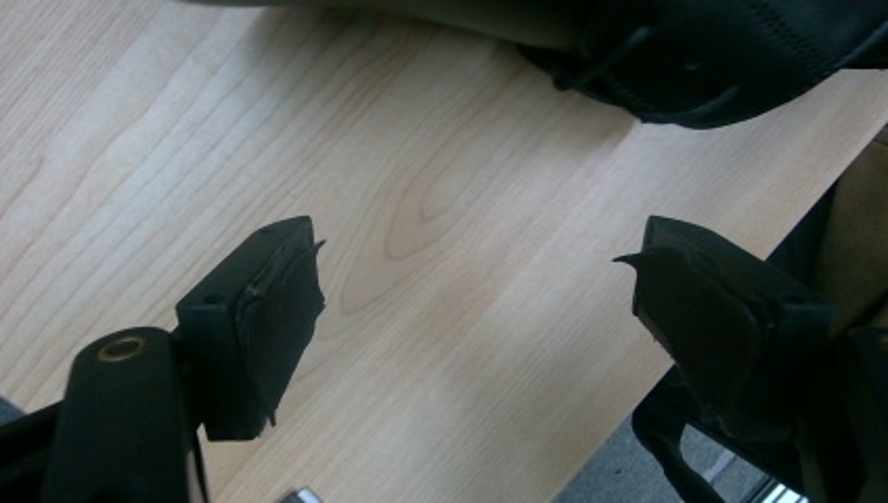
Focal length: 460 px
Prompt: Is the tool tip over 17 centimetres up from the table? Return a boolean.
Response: False

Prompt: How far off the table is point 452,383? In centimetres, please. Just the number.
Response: 0.0

